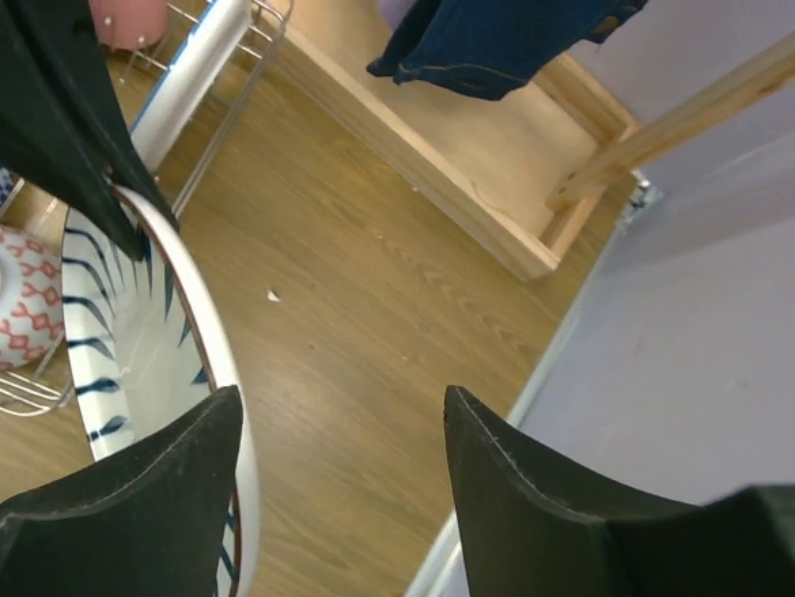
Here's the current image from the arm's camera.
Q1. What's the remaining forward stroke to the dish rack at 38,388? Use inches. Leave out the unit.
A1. 6.6

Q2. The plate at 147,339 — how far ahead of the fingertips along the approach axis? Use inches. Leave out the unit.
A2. 3.0

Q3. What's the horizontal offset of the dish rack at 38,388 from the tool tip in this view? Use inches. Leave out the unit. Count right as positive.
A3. -10.4

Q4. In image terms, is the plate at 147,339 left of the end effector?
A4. Yes.

